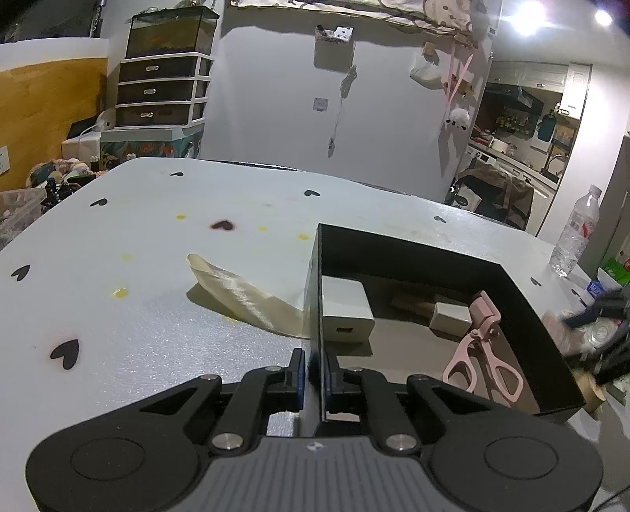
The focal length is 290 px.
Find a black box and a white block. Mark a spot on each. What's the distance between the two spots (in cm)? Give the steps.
Black box: pixel (364, 256), depth ≈ 26.2 cm
White block: pixel (346, 312), depth ≈ 22.0 cm
Offset across the image ≈ 5.0 cm
Depth offset = 26.2 - 22.0 = 4.2 cm
Straight-line distance = sqrt(offset across the image^2 + depth offset^2) = sqrt(5.0^2 + 4.2^2) = 6.5 cm
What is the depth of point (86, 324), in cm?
18.8
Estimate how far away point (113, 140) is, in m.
0.778
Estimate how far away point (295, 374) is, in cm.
11.1
